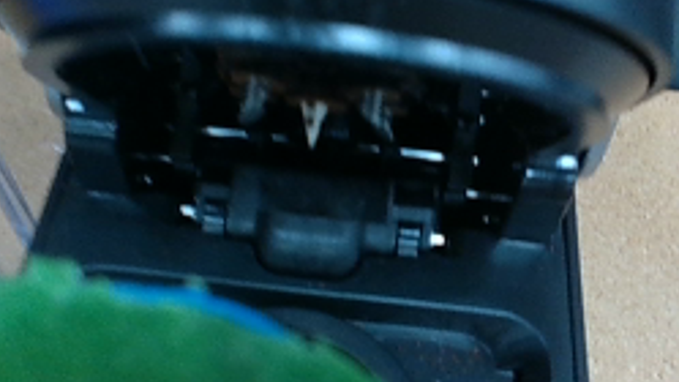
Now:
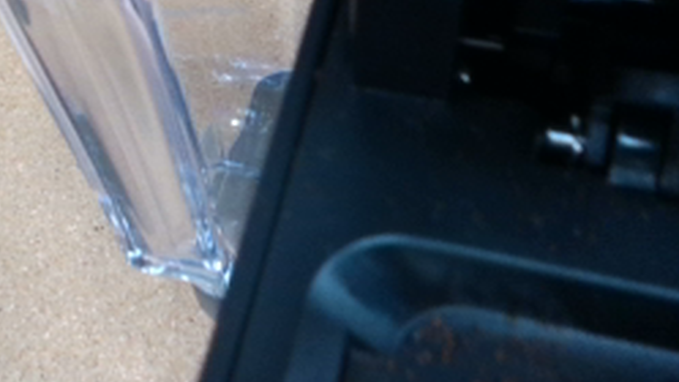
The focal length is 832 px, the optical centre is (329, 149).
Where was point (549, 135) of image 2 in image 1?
[181, 208]
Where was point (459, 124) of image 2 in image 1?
[133, 206]
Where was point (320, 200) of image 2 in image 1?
[59, 249]
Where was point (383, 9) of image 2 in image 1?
[83, 157]
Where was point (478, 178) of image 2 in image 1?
[139, 233]
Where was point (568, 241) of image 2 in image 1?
[178, 261]
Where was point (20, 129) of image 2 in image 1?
out of view
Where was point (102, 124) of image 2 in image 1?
out of view
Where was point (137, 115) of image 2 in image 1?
out of view
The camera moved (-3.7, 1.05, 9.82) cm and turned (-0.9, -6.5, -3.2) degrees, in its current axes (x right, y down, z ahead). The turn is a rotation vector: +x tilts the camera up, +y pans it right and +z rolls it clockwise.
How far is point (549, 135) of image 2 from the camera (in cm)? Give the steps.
Same point in image 1: (181, 208)
Lens distortion: small
With the camera's turn undone = (181, 208) rotated by (0.9, 6.5, 3.2) degrees = (274, 189)
Disparity in x = 274 − 549 = -275 px
Pixels from centre = 274 − 329 = -55 px
Depth = (focal length × move right − pixels from centre × move ahead) / disparity = (832 × (-3.7) − (-55) × 9.82) / (-275) = (-3078.4 − (-540.1)) / (-275) = -2538.3 / (-275) = 9.2 cm
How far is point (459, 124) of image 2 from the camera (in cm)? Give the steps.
Same point in image 1: (133, 206)
Lens distortion: small
With the camera's turn undone = (133, 206) rotated by (0.9, 6.5, 3.2) degrees = (228, 184)
Disparity in x = 228 − 459 = -231 px
Pixels from centre = 228 − 329 = -101 px
Depth = (focal length × move right − pixels from centre × move ahead) / disparity = (832 × (-3.7) − (-101) × 9.82) / (-231) = (-3078.4 − (-991.82)) / (-231) = -2086.58 / (-231) = 9.0 cm
